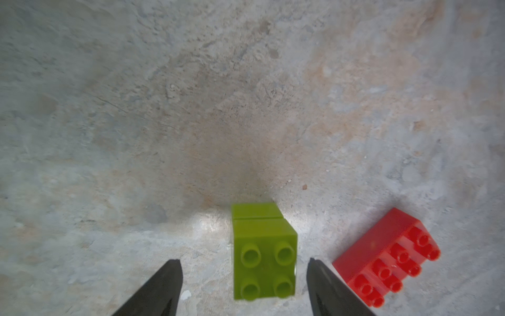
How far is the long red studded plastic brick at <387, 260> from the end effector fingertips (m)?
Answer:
Roughly 0.102 m.
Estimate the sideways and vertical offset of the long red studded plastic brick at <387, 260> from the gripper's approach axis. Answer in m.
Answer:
0.098 m right and 0.021 m down.
